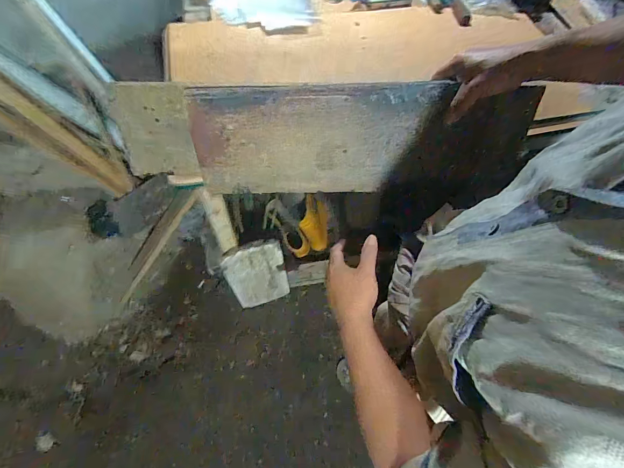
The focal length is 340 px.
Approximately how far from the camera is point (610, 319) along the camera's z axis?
175 mm

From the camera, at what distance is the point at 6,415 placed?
131.3 centimetres

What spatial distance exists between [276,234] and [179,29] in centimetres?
67.1

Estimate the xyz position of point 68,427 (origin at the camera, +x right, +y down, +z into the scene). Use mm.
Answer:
(-903, 718, 1245)

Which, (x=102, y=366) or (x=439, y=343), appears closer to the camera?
(x=439, y=343)

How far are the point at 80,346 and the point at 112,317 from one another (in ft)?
0.515

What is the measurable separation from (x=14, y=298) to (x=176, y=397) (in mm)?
912

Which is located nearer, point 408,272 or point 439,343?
point 439,343

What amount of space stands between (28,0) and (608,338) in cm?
148.1

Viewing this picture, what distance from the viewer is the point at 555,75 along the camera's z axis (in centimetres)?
45.1

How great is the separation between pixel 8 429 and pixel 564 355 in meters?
1.854

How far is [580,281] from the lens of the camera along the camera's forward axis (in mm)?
196

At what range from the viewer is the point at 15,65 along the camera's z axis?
1.097m

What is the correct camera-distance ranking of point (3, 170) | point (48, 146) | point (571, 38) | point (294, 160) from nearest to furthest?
point (571, 38) < point (294, 160) < point (48, 146) < point (3, 170)

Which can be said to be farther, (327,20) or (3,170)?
(3,170)

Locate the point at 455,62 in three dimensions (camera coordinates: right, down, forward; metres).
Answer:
(0.212, -0.254, 0.496)

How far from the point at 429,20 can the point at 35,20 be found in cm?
119.7

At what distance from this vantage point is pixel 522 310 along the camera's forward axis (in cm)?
22.8

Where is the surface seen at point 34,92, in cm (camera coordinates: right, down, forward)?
(-96.5, -49.0, 116.7)

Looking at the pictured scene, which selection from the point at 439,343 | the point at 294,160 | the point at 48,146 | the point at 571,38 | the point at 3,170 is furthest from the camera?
the point at 3,170

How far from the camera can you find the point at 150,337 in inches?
56.58

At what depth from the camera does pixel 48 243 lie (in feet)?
5.342

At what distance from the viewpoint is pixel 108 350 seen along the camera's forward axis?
4.693 feet
